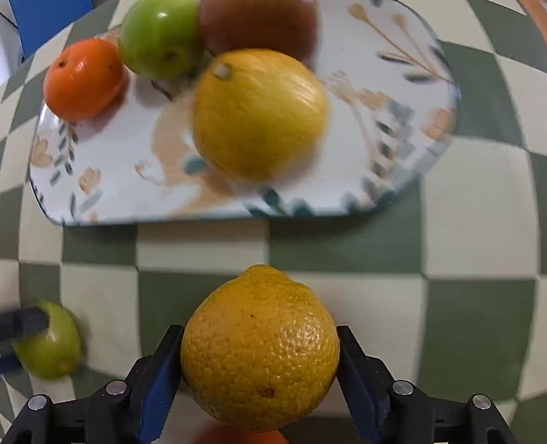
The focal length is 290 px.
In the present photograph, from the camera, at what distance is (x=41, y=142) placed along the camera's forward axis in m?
0.162

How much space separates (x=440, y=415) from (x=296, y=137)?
0.331 ft

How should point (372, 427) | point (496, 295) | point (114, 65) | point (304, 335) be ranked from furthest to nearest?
point (114, 65) > point (496, 295) > point (304, 335) > point (372, 427)

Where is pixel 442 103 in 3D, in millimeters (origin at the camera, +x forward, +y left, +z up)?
(109, -79, 57)

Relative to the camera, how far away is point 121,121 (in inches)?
6.47

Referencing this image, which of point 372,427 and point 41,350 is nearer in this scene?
point 372,427

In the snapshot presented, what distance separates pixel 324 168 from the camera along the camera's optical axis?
5.02 inches

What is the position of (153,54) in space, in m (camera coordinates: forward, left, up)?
(0.123, 0.061, 0.090)

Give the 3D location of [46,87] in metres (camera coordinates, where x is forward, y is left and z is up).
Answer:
(0.128, 0.144, 0.095)

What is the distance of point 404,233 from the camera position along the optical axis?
13.0 cm

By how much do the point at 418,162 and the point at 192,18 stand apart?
0.130 meters

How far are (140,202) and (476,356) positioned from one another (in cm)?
20.0

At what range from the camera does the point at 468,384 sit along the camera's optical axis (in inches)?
4.35

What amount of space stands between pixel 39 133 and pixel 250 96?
0.191m

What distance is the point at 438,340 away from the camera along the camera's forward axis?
4.68 inches

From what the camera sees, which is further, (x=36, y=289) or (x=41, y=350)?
(x=36, y=289)

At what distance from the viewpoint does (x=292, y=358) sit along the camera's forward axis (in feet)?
0.252

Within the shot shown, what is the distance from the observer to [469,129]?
0.423 ft

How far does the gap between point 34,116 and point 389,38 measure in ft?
1.062

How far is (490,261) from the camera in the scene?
0.388 ft

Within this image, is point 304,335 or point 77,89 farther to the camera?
point 77,89

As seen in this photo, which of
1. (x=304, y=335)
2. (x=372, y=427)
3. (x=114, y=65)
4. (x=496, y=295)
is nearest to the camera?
(x=372, y=427)
